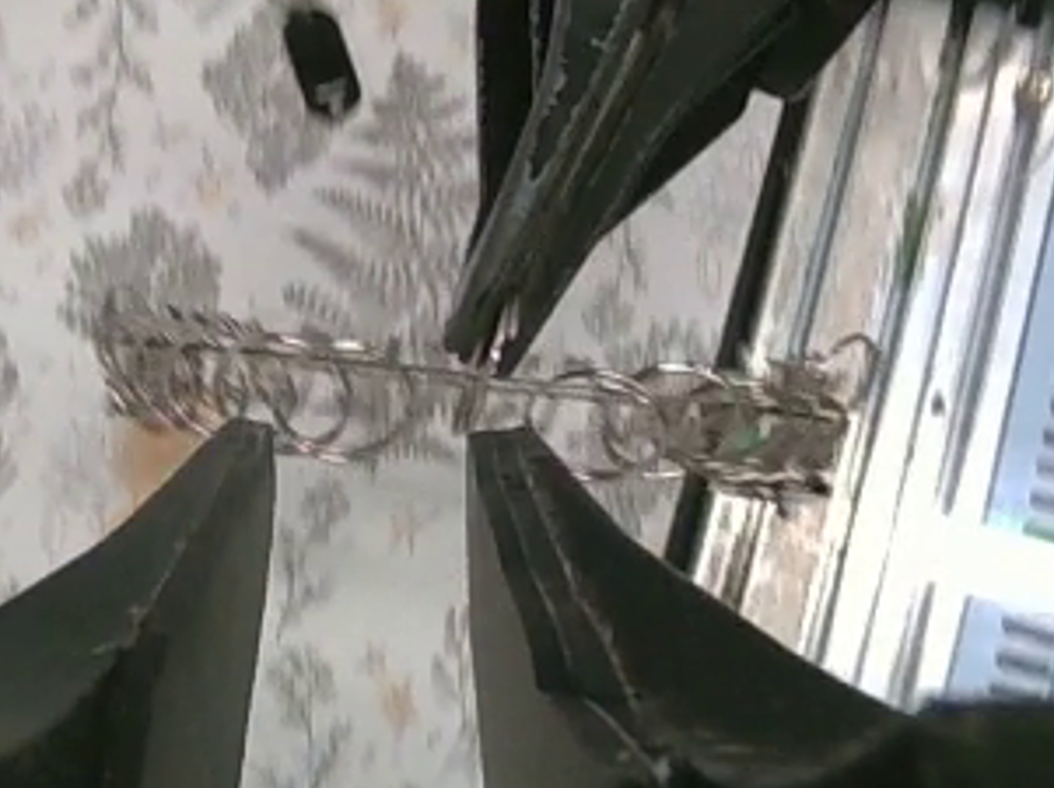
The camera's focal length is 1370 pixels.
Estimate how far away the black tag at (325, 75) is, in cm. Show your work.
Real size ~ 4.5 cm
Edges: (303, 12), (341, 117)
Size in the image = sqrt((341 - 303)**2 + (117 - 12)**2) = 112 px
Distance = focal length * real size / size in the image = 1370 * 4.5 / 112 = 55.0 cm
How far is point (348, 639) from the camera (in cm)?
47.4
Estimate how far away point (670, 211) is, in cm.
49.7
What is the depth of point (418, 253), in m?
0.503
